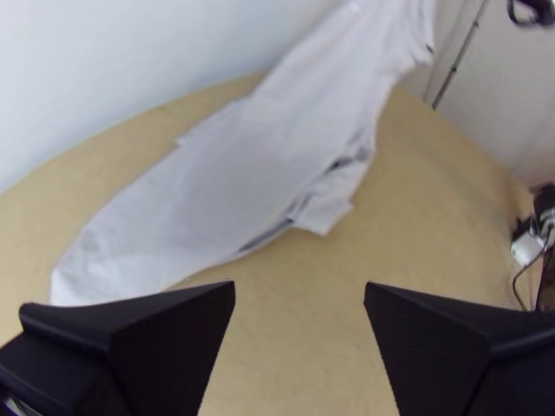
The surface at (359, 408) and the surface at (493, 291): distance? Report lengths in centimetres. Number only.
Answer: 29.2
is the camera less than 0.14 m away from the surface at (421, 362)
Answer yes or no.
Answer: yes
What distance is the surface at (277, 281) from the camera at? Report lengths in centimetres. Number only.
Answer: 31.2
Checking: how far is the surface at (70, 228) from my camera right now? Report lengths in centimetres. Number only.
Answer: 30.3
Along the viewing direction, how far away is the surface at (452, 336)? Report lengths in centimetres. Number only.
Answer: 4.9
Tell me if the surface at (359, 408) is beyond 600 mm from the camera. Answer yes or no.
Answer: no
